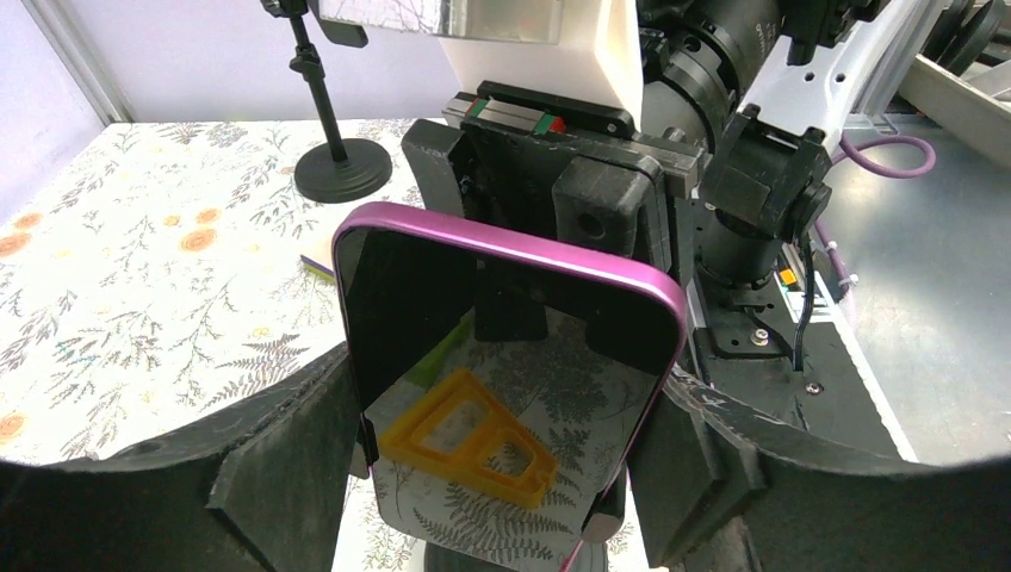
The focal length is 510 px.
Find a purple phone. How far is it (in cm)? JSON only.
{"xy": [532, 312], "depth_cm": 10.0}
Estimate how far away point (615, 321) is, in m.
0.095
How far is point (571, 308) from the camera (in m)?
0.096
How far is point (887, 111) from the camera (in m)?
0.662
